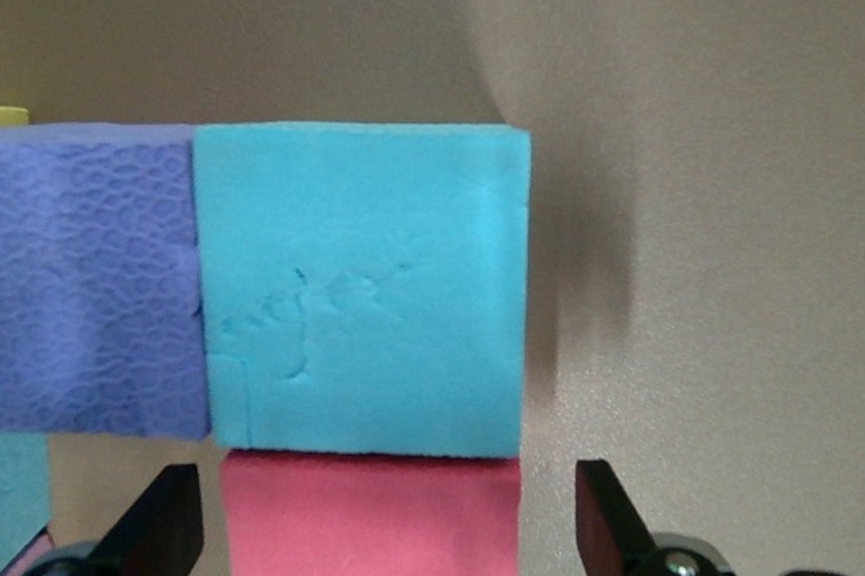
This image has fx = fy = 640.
Which way do you tap the red block located at <370, 542>, right or left in this view, to close the gap between it and the violet-looking block located at <60, 277>? Answer: left
If this photo were printed on thin paper and viewed through the back against a light, would the cyan block located at <360, 283> appear to the right or left of the violet-looking block located at <60, 277>? Answer: left
